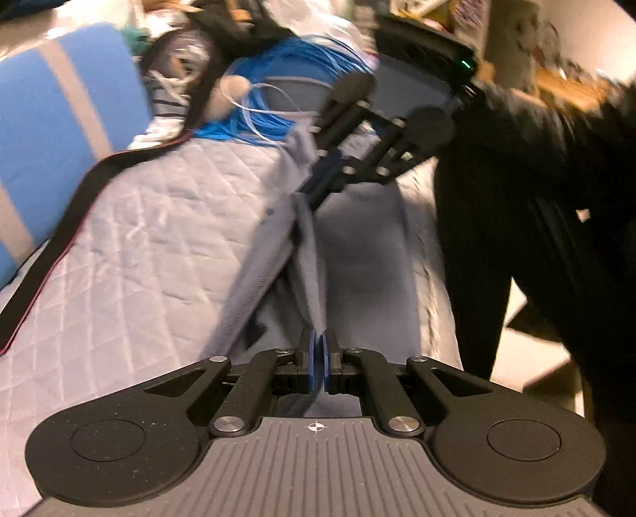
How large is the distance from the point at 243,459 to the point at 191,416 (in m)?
0.024

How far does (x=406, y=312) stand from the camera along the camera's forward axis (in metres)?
0.241

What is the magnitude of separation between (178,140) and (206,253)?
33.3cm

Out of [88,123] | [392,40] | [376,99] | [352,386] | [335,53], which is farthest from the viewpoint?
[335,53]

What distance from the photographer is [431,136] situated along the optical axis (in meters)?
0.207

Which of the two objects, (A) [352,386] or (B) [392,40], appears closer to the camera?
(A) [352,386]

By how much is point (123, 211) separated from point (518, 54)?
4.296 metres

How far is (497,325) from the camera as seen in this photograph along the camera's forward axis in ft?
1.171

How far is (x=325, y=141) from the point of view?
9.17 inches

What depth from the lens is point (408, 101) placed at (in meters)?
0.218

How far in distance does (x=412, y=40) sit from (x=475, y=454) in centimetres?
25.9

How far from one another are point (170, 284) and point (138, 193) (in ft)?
0.643

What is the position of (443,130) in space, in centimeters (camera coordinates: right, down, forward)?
(10.4, -11.1, 20.5)

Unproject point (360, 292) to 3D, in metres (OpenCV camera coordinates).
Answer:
(0.039, 0.022, 0.255)

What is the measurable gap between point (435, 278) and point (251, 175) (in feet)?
0.957

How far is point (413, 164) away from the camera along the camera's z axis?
0.212m

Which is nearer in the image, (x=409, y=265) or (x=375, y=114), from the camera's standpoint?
(x=375, y=114)

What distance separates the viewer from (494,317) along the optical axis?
1.148 ft

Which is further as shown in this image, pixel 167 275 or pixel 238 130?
pixel 238 130

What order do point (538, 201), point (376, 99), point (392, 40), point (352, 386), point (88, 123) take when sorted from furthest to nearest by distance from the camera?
point (88, 123), point (538, 201), point (376, 99), point (392, 40), point (352, 386)

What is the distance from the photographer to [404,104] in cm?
21.9

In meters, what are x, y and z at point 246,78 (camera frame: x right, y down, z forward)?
(-0.150, -0.413, 0.535)

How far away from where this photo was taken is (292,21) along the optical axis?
0.725 meters
